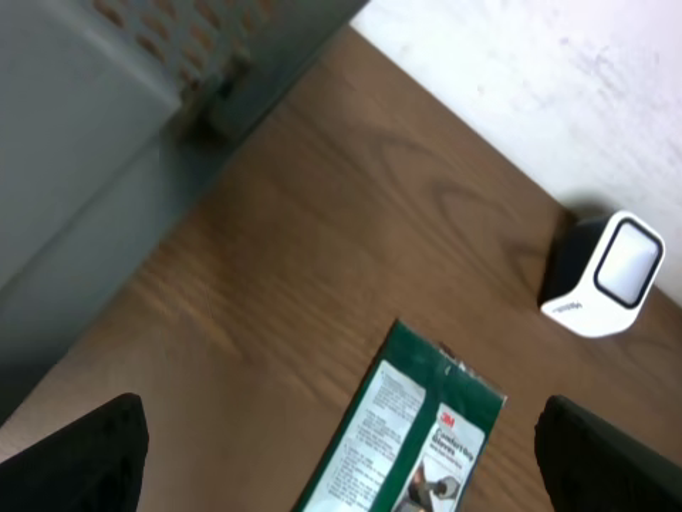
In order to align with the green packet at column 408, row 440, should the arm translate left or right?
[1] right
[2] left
1
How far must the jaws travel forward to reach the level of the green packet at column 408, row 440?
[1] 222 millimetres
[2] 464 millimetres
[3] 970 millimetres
1
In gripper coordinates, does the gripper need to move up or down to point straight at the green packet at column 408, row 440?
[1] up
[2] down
2
